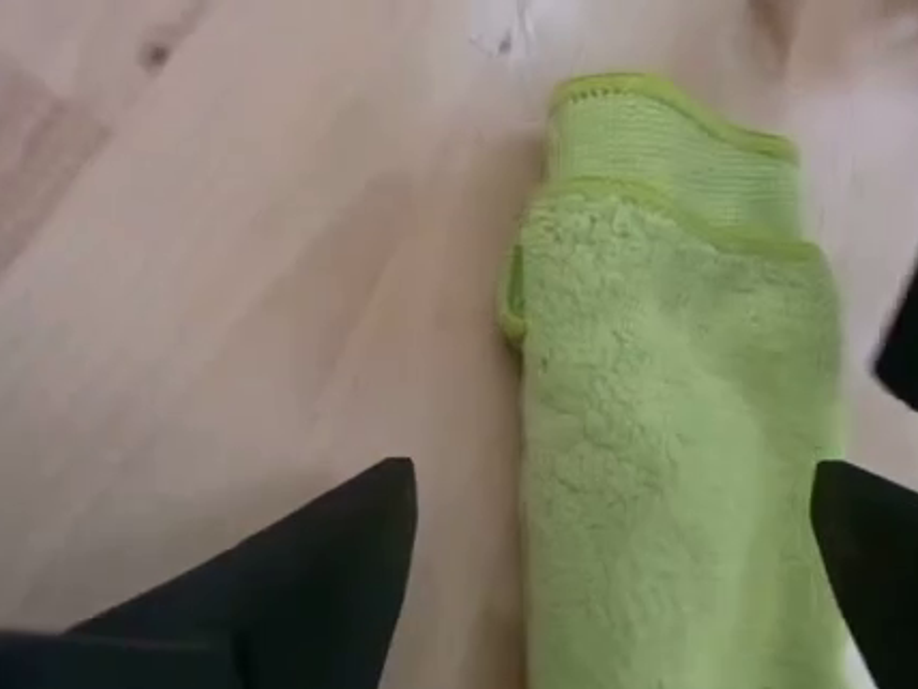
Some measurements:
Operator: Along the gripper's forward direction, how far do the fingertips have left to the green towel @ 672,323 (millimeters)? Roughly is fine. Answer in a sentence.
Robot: Along the tool axis, the green towel @ 672,323 sits beyond the tool tip by 48 mm.
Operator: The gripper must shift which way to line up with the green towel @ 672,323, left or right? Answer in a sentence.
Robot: In this image, the green towel @ 672,323 sits on the gripper's right.
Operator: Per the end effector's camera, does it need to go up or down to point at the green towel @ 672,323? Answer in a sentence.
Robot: For pointing at the green towel @ 672,323, the required shift in the wrist image is up.
